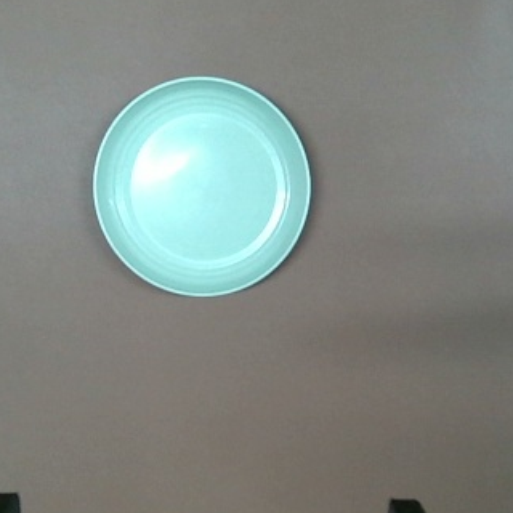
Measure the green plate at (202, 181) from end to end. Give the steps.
Actual span ≈ 19.9 cm
Opposite edges: (201, 77), (201, 295)
Apparent span = 295 - 77 = 218 px
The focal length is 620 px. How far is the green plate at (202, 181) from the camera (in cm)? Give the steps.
Depth = focal length × actual span / apparent span = 620 × 19.9 / 218 = 56.6 cm
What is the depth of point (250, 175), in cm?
58.5
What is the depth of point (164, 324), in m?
0.618
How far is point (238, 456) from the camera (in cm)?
64.1
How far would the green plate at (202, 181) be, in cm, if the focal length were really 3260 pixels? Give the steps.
Depth = focal length × actual span / apparent span = 3260 × 19.9 / 218 = 297.6 cm
